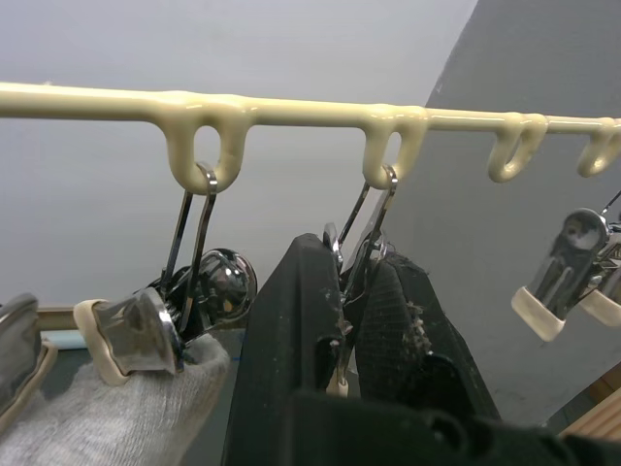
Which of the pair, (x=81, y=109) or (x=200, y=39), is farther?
(x=200, y=39)

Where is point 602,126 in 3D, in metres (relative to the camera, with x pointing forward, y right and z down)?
(0.128, 0.101, -0.038)

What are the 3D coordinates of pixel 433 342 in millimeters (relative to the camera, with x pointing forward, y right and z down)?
(63, 20, 18)

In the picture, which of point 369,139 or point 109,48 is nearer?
point 369,139

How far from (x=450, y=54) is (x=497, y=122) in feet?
2.092

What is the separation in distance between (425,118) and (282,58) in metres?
0.499

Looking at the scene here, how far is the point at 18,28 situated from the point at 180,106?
494 mm

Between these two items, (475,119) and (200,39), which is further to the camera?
(200,39)

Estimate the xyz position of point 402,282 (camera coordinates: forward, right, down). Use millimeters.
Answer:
(75, 18, 10)

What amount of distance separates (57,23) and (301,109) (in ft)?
1.610

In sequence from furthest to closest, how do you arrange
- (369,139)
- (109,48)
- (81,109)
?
(109,48) → (369,139) → (81,109)

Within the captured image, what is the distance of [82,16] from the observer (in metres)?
0.427

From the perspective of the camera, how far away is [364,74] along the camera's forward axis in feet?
1.975

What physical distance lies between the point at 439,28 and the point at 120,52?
47.5 cm

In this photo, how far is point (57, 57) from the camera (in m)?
0.446

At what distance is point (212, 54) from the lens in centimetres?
50.5

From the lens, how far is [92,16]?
1.415ft

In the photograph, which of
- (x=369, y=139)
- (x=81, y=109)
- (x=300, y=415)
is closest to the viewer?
(x=300, y=415)

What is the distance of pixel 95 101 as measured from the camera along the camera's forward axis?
68 mm

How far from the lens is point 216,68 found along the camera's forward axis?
516 mm

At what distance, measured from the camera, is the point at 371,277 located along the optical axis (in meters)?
0.088

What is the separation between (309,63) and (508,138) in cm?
50.3

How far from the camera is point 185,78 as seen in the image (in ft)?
1.661
